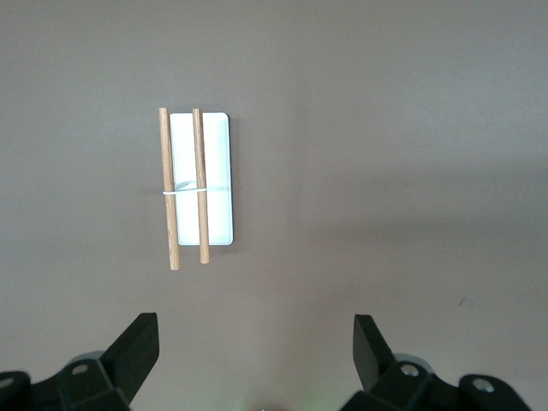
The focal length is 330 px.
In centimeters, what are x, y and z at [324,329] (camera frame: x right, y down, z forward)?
(9.8, 24.3, 67.1)

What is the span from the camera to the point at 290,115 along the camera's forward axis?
0.592 m

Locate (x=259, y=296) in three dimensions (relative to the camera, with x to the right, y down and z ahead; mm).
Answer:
(-33, 174, 660)

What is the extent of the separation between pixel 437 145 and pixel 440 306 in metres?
0.316

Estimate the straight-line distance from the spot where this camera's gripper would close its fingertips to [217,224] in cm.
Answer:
47.4

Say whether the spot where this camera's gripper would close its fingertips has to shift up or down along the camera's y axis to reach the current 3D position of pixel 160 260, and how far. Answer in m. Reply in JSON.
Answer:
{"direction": "down", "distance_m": 0.039}

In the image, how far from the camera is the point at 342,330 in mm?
671

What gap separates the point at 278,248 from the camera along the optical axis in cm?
64.0

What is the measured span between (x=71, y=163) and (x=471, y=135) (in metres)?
0.737

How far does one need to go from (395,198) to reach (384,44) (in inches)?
10.66

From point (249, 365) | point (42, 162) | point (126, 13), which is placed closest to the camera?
point (126, 13)

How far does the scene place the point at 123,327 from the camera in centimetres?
67.9

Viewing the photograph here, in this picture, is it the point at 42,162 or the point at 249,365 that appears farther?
the point at 249,365

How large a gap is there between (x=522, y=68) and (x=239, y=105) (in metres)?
0.497

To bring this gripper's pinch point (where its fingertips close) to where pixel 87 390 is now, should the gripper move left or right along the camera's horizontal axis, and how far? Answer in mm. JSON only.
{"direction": "left", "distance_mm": 44}

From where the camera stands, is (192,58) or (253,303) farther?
(253,303)

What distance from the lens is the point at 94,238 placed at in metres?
0.643

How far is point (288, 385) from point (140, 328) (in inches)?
25.81

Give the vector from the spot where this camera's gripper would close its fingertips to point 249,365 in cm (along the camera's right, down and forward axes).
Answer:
(-4.6, 26.4, 52.6)

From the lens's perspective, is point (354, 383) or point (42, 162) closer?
point (42, 162)

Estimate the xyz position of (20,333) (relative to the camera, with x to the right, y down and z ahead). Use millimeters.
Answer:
(-532, 259, 685)

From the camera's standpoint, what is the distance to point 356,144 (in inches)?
23.62

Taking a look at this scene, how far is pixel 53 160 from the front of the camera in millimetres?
615

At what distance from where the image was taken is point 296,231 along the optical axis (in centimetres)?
63.3

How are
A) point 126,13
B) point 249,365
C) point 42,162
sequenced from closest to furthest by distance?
point 126,13
point 42,162
point 249,365

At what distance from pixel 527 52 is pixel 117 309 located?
2.942ft

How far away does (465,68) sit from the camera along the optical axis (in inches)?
22.51
